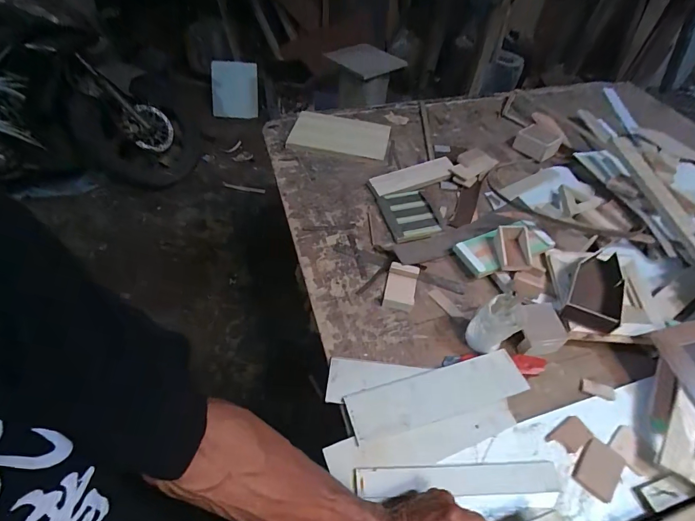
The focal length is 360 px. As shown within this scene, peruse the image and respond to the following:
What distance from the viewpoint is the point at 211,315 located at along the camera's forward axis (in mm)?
1408

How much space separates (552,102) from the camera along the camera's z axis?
1.12 meters

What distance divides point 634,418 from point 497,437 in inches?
8.17

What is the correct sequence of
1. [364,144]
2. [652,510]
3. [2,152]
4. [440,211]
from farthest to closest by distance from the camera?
1. [2,152]
2. [364,144]
3. [440,211]
4. [652,510]

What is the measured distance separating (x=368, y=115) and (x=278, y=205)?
875 mm

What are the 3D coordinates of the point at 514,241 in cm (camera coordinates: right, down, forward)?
(31.0, -3.5, 66.5)

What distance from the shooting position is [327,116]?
920mm

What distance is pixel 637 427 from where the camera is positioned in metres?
0.50

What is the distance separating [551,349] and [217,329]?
1.17 meters

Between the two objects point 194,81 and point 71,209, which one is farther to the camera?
point 194,81

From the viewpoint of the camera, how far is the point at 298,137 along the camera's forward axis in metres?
0.85

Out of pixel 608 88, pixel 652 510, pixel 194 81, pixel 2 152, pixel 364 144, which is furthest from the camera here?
pixel 194 81

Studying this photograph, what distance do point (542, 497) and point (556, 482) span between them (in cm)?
2.9

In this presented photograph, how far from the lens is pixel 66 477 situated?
20.2cm

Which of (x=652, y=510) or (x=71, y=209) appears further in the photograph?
(x=71, y=209)

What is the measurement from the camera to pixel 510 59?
2.13m

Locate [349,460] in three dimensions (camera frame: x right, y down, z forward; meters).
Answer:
(0.003, 0.254, 0.459)

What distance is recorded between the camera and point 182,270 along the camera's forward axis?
150.1 cm

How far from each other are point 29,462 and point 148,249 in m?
1.53

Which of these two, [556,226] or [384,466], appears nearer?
[384,466]

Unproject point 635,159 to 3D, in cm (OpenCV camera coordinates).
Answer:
(58.9, -20.7, 73.4)

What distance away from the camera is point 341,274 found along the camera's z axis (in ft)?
2.14

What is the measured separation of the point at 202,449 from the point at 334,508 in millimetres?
143
